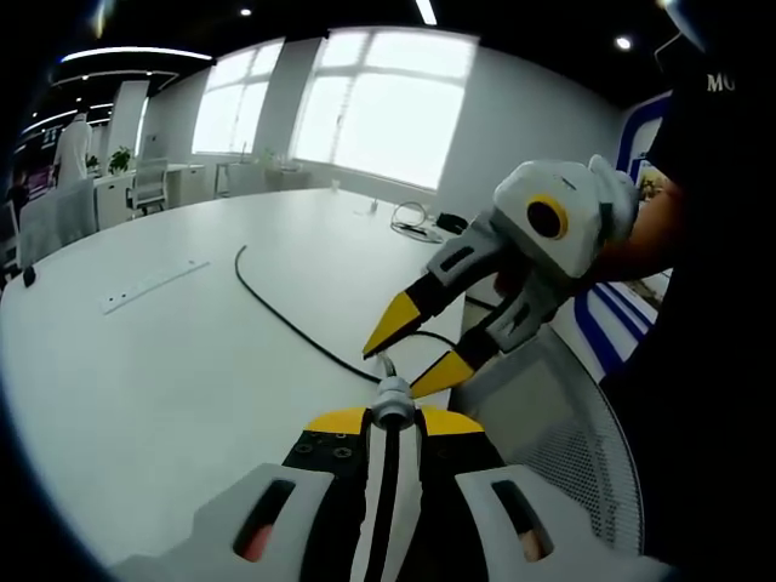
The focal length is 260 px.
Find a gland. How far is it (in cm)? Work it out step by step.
Location: (391, 398)
Edges: (371, 402), (414, 402)
Apparent span = 414 - 371 = 43 px
True span ≈ 2.0 cm
Depth = focal length * true span / apparent span = 260 * 2.0 / 43 = 12.1 cm
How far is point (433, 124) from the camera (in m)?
2.019
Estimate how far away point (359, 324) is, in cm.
46.1
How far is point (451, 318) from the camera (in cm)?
56.4
